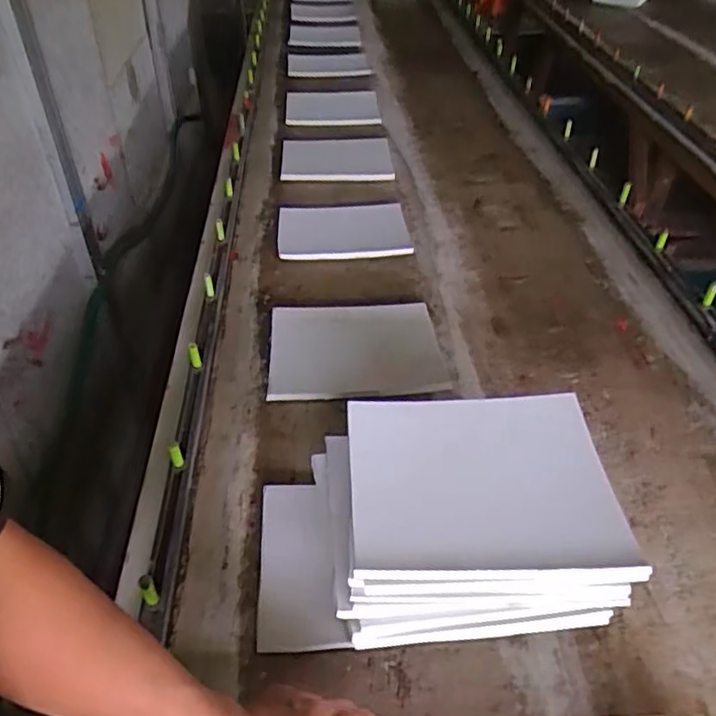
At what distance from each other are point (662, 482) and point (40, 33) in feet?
3.914

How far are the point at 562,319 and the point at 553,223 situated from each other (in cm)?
32.1

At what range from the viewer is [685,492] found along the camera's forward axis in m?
0.800

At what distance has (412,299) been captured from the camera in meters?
1.080

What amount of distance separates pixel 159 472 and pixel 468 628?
42.7 cm

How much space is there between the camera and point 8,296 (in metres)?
0.976

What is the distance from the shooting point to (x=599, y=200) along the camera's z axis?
51.46 inches

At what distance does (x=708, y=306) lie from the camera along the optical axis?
102.0 cm

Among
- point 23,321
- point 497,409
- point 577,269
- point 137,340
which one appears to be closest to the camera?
point 497,409

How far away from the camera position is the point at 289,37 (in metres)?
1.926

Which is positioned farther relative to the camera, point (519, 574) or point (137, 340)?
point (137, 340)

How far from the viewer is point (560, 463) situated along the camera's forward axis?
67.2cm

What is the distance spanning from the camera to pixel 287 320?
3.332 ft

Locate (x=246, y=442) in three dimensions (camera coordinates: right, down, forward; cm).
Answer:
(-15.3, 11.6, 85.7)

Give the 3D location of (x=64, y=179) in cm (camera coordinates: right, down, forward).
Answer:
(-55.8, -33.9, 118.7)

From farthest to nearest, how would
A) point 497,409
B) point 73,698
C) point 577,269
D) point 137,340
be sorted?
point 137,340, point 577,269, point 497,409, point 73,698

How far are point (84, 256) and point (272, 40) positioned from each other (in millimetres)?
1094

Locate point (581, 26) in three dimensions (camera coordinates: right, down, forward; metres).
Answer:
(0.710, -1.055, 1.989)

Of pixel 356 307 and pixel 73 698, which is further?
pixel 356 307

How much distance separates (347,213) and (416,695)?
34.60 inches

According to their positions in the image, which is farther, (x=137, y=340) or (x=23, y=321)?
(x=137, y=340)

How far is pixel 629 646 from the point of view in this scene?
0.657m

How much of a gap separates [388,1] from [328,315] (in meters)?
1.491
